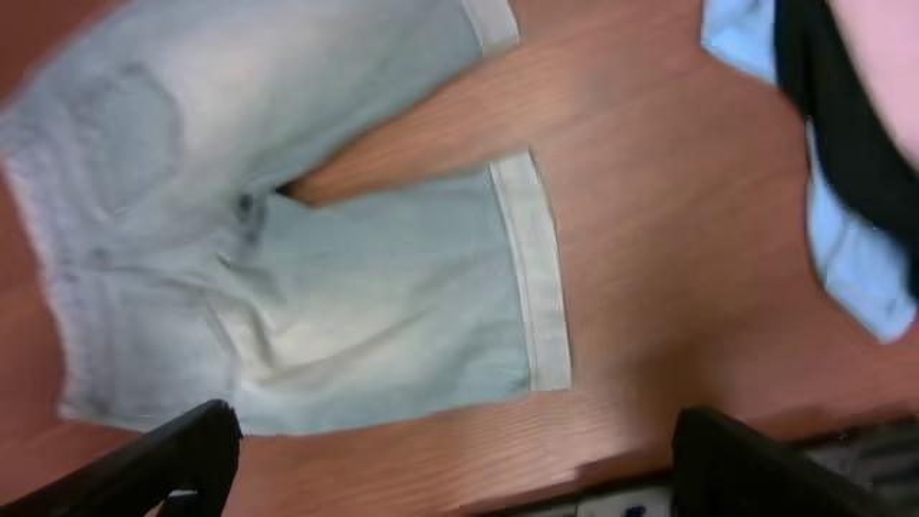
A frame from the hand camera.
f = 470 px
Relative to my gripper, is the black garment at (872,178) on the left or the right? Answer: I'd say right.
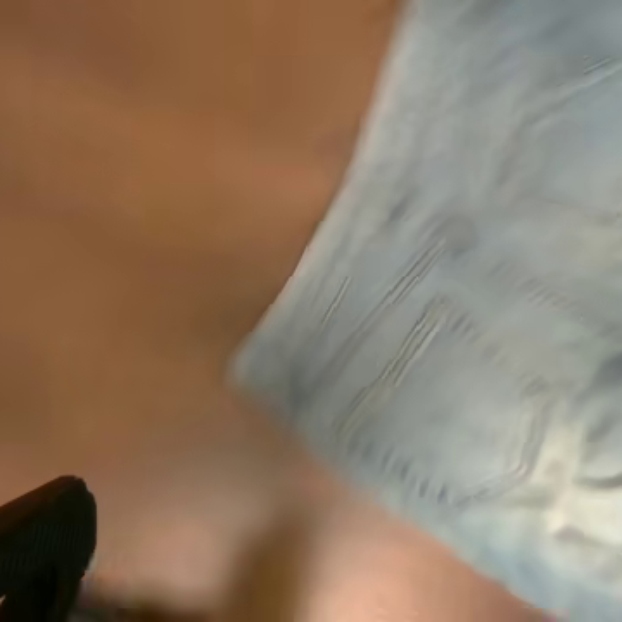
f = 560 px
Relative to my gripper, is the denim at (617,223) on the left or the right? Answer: I'd say right.
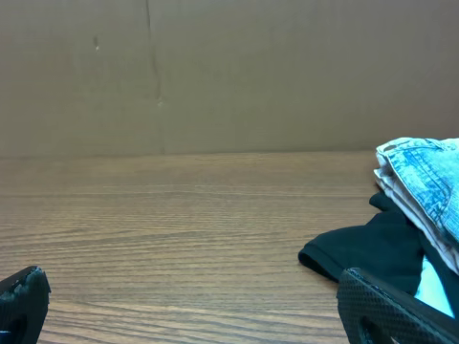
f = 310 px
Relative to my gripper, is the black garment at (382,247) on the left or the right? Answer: I'd say right.
